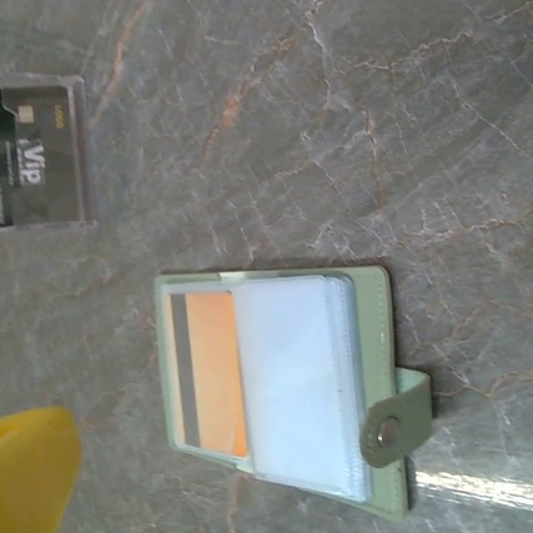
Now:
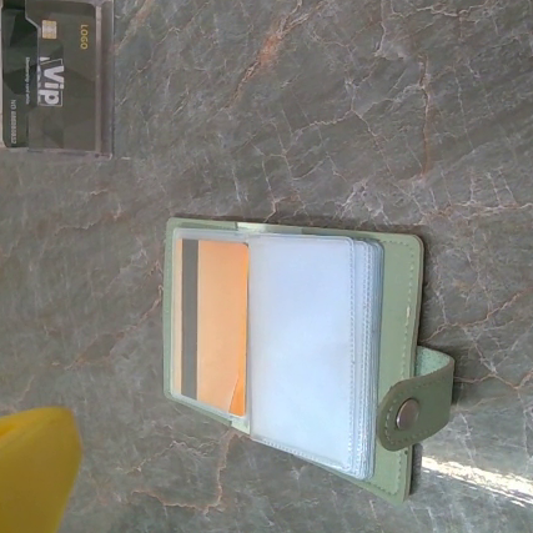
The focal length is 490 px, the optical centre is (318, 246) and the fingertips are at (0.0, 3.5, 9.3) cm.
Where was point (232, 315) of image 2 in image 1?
[224, 361]
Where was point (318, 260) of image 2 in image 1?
[296, 299]
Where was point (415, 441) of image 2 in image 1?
[401, 456]
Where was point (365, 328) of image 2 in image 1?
[346, 358]
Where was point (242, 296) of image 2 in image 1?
[232, 342]
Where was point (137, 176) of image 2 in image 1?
[122, 240]
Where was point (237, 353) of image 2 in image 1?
[233, 397]
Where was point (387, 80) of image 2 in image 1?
[337, 129]
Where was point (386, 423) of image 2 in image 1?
[369, 443]
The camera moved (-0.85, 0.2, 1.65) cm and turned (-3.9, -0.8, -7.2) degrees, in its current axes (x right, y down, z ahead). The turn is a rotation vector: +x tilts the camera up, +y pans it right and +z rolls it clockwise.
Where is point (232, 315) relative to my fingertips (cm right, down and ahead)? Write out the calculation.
Match in image 1: (224, 361)
Lens distortion: small
Corrected for the turn = (224, 361) rotated by (3.9, 0.8, 7.2) degrees = (221, 314)
Shift in x = 221 - 232 = -11 px
Pixels from centre = 221 - 318 = -97 px
Depth = (focal length * move right - pixels from centre * move ahead) / shift = (490 * (-0.85) - (-97) * 1.65) / (-11) = (-416.5 - (-160.05)) / (-11) = -256.45 / (-11) = 23.3 cm
Right of the camera = (x - centre x) * depth / focal length = (232 - 318) * 23.3 / 490 = -4.1 cm
Down from the camera = (y - centre y) * depth / focal length = (315 - 246) * 23.3 / 490 = 3.3 cm
From the fingertips = (right, down, depth) - fingertips = (-4.1, 3.3, 23.3) - (0.0, 3.5, 9.3) = (-4.1, -0.2, 14.0) cm
Between the fingers? no
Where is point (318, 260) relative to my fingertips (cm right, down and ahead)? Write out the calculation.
Match in image 1: (296, 299)
Lens distortion: small
Corrected for the turn = (296, 299) rotated by (3.9, 0.8, 7.2) degrees = (299, 263)
Shift in x = 299 - 318 = -19 px
Pixels from centre = 299 - 318 = -19 px
Depth = (focal length * move right - pixels from centre * move ahead) / shift = (490 * (-0.85) - (-19) * 1.65) / (-19) = (-416.5 - (-31.35)) / (-19) = -385.15 / (-19) = 20.3 cm
Right of the camera = (x - centre x) * depth / focal length = (318 - 318) * 20.3 / 490 = 0.0 cm
Down from the camera = (y - centre y) * depth / focal length = (260 - 246) * 20.3 / 490 = 0.6 cm
From the fingertips = (right, down, depth) - fingertips = (0.0, 0.6, 20.3) - (0.0, 3.5, 9.3) = (0.0, -2.9, 11.0) cm
Between the fingers? no
